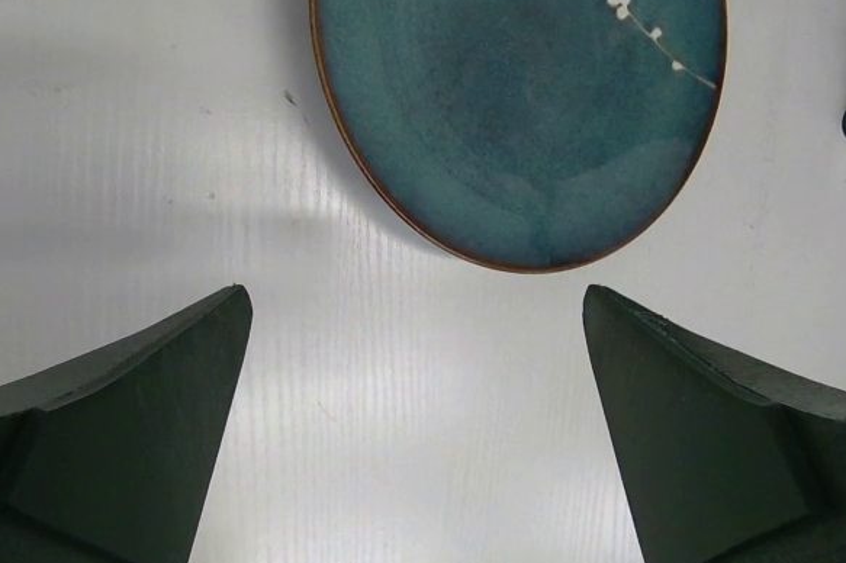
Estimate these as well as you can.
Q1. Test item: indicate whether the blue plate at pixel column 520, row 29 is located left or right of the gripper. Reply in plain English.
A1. To reach the blue plate at pixel column 520, row 29, the hand has to go right.

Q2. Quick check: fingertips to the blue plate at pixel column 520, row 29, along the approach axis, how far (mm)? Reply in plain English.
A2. Along where the gripper points, the separation between its tips and the blue plate at pixel column 520, row 29 is 159 mm.

